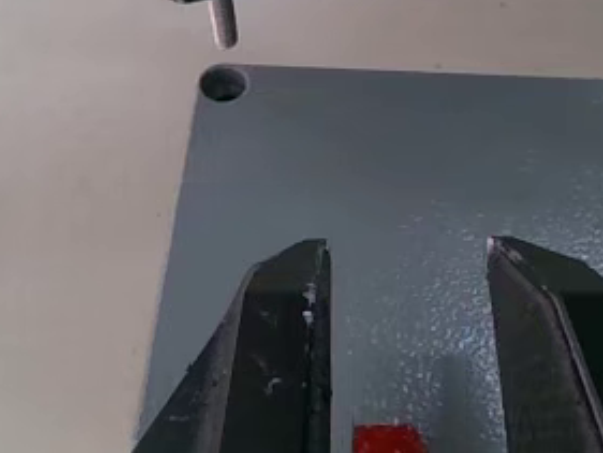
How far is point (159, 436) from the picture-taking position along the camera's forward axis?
69 millimetres

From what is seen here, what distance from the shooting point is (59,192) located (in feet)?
0.673

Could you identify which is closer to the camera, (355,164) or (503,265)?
(503,265)

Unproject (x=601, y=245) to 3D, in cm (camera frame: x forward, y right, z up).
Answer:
(12.7, 4.6, -0.3)

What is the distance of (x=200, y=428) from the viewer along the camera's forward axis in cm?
6.8

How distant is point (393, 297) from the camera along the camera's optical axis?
0.404ft

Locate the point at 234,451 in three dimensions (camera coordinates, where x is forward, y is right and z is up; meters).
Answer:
(0.063, -0.005, -0.016)

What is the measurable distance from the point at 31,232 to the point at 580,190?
0.414 feet

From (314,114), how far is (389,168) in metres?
0.016

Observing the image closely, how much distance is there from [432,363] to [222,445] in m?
0.059

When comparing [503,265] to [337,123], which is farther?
[337,123]

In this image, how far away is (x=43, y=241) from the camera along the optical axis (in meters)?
0.198

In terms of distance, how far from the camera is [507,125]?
0.139 metres

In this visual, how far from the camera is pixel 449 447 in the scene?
0.362 ft

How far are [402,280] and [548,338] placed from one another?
50 mm

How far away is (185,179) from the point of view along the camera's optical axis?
13.4 cm

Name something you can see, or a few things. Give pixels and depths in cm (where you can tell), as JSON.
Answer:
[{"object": "flat grey plastic lid", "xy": [428, 222], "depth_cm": 13.0}, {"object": "small screw", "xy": [224, 18]}]

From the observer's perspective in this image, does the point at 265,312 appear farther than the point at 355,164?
No
